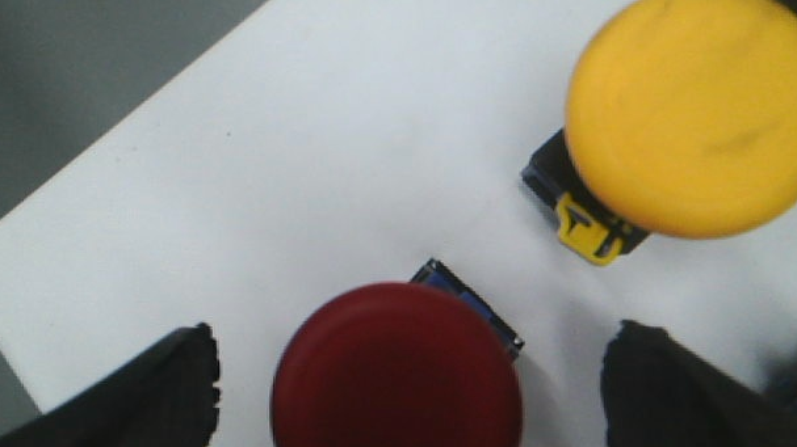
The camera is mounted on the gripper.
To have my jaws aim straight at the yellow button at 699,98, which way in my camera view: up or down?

Up

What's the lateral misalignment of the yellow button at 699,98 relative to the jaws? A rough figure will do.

42 mm right

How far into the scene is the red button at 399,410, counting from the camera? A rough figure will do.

94 mm

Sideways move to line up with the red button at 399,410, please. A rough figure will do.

2 mm left

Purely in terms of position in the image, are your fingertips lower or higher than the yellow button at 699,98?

Lower

